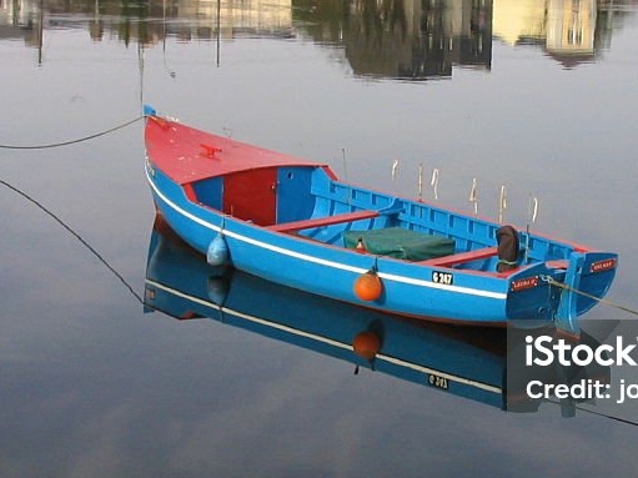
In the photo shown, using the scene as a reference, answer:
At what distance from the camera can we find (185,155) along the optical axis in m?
19.5

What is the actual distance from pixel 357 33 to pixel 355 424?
3788 cm

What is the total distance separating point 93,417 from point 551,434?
413 cm

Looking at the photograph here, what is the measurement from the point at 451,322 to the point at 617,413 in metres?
2.60

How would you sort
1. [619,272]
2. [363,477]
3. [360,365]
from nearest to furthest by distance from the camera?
[363,477]
[360,365]
[619,272]

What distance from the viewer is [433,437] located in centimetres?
1236

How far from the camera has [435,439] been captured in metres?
12.3

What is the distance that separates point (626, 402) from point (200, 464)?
4.39 metres

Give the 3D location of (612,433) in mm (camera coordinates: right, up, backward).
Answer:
(2661, -1767, -12457)

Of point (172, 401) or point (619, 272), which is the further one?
point (619, 272)

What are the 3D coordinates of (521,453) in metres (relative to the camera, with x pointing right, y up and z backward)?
(1.76, -1.86, -11.95)

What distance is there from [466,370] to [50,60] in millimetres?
28331

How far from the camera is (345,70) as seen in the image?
126 ft

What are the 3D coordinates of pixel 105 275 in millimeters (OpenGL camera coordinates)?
(-2653, -449, -17341)

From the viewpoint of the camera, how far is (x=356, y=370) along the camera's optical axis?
14.2 metres

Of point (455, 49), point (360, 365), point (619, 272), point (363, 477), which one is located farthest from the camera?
point (455, 49)

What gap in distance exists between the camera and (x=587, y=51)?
44399 mm

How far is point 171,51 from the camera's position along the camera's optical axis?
42603 millimetres

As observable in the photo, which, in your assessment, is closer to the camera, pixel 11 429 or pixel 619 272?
pixel 11 429

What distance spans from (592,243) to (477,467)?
7.48 metres

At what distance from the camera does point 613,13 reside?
59459mm

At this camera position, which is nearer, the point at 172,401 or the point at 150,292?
the point at 172,401

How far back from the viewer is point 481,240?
16.2m
